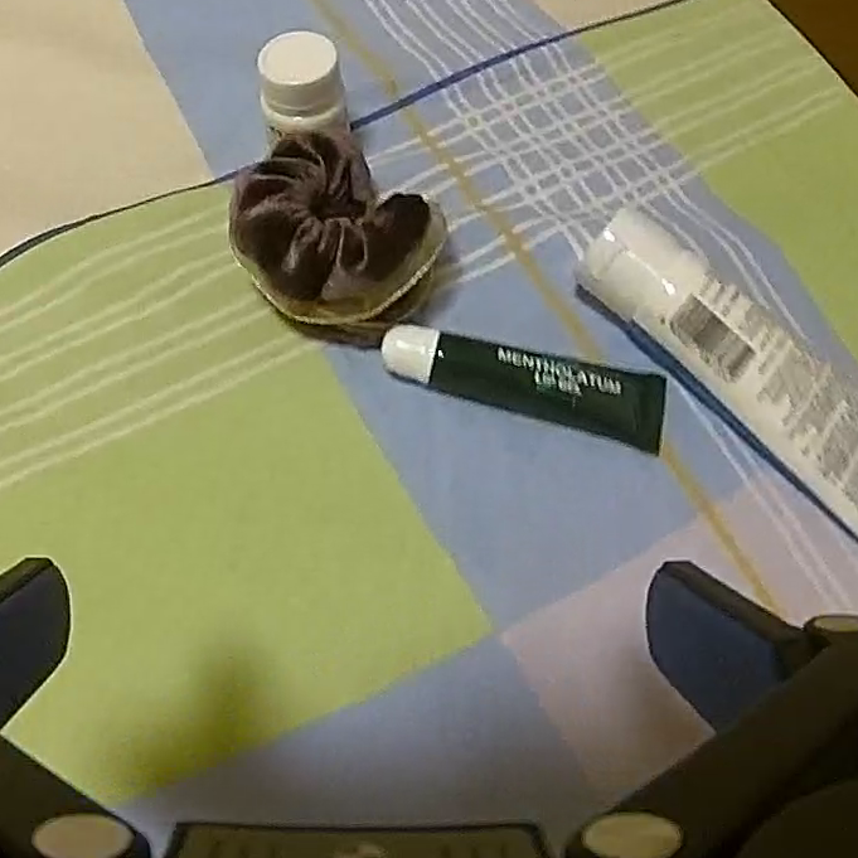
- Would a line sliding down from the top of the photo reach the white-capped bottle located at (301, 82) before the dark scrunchie?
A) yes
B) no
- A) yes
- On a centred gripper, which side is a bumper pad against the white tube located at (761, 378) least needed, left or right?
A) right
B) left
- B) left
- If the image were flipped so that left becomes right, which side of the green Mentholatum tube located at (526, 389) would the white tube located at (761, 378) be on, left or right?
A) right
B) left
- B) left
- If x increases rightward in the image, is the image x of the green Mentholatum tube located at (526, 389) minus the image x of the white-capped bottle located at (301, 82) positive or negative?
A) negative
B) positive
- B) positive
